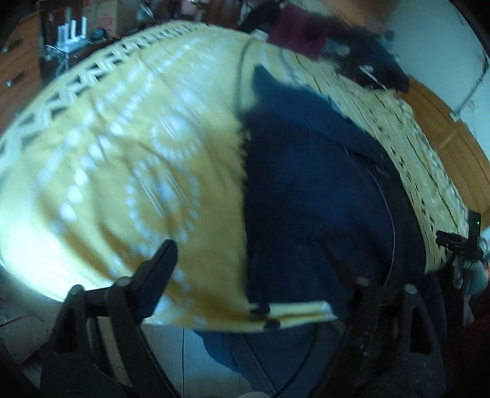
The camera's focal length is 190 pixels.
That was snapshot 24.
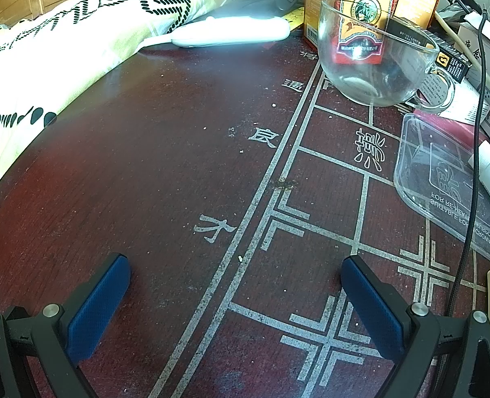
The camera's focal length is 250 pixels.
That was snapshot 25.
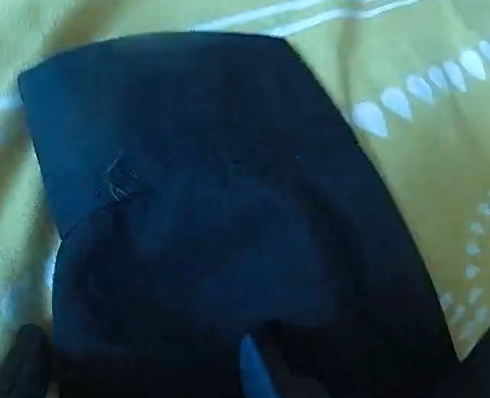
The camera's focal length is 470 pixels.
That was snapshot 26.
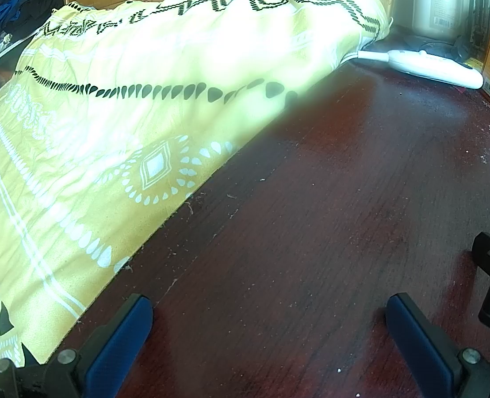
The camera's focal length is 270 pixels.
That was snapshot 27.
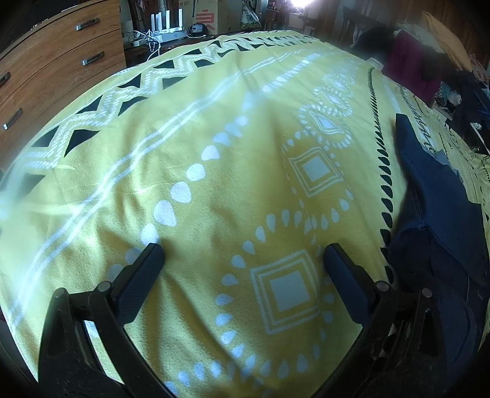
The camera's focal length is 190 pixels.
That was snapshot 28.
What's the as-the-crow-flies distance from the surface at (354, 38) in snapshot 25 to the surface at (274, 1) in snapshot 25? 204 mm.
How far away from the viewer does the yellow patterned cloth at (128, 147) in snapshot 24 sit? 177 mm.
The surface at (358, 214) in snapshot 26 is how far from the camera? 121 mm.
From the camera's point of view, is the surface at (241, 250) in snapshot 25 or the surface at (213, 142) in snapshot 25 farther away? The surface at (213, 142) in snapshot 25.
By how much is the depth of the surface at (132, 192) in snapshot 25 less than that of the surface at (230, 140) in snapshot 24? 101 mm.
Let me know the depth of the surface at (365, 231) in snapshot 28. 122 mm.
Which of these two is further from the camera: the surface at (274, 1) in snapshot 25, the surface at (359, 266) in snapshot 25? The surface at (274, 1) in snapshot 25.
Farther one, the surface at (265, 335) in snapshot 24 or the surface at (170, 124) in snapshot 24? The surface at (170, 124) in snapshot 24.
